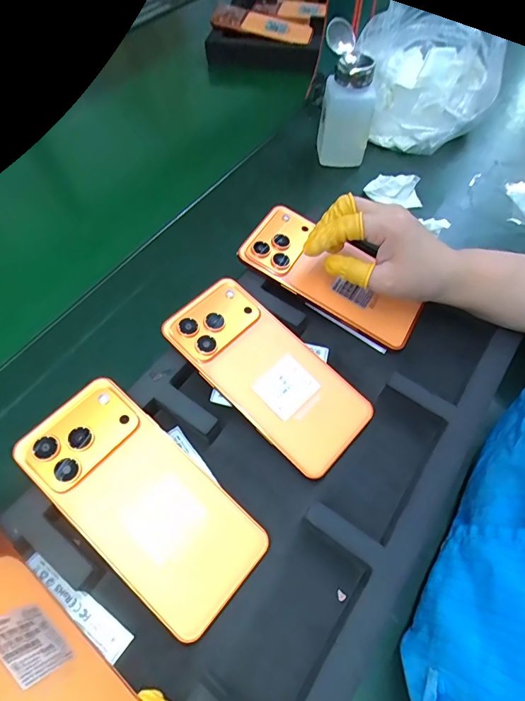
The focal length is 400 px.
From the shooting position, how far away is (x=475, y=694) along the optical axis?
0.173m

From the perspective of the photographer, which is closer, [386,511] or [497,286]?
[386,511]

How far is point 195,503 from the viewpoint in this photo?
26.4 cm

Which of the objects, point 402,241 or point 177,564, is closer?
point 177,564

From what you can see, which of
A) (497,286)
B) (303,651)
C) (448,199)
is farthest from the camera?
(448,199)

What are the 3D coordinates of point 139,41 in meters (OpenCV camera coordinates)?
(-0.252, -0.630, 0.825)

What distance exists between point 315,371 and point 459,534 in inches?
5.60

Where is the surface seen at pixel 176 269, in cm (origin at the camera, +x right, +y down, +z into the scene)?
(-8.4, -7.9, 39.7)

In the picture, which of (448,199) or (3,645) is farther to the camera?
(448,199)

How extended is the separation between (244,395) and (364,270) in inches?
5.16

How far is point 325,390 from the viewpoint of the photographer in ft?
1.014

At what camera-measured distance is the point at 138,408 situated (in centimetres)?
28.2

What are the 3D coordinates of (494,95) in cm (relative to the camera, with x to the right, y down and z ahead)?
(22.6, -24.8, 39.4)

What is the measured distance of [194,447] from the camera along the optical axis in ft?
0.973

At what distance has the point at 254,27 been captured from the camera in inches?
24.82

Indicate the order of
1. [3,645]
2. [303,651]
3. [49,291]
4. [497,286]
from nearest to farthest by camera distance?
[3,645] < [303,651] < [497,286] < [49,291]

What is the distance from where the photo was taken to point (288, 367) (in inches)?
12.25

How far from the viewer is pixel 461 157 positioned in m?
0.497

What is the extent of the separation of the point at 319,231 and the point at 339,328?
0.287ft

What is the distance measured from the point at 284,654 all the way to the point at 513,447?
0.183m

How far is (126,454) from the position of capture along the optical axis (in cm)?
26.9

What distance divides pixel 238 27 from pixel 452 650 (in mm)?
787

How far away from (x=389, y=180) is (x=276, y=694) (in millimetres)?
453
